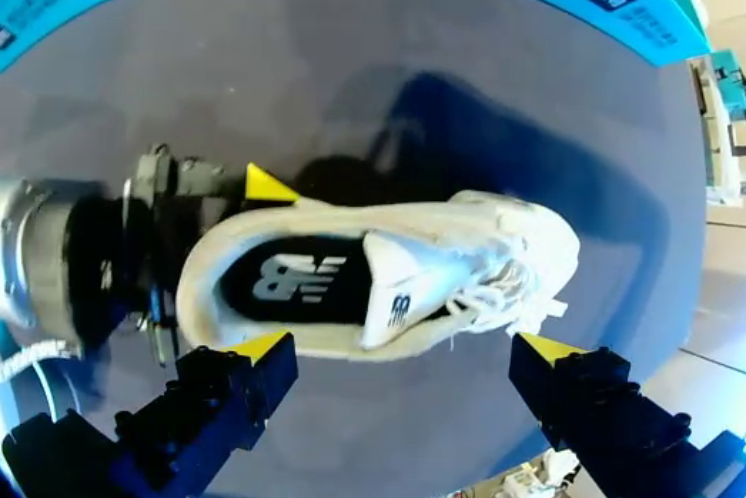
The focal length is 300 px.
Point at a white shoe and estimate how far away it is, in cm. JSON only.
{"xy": [345, 261], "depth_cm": 18.7}
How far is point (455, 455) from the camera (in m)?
0.28
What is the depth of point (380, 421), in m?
0.25
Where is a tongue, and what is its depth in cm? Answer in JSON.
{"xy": [415, 274], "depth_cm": 13.2}
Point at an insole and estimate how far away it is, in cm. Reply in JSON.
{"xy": [307, 278], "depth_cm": 18.1}
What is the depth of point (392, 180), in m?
0.23
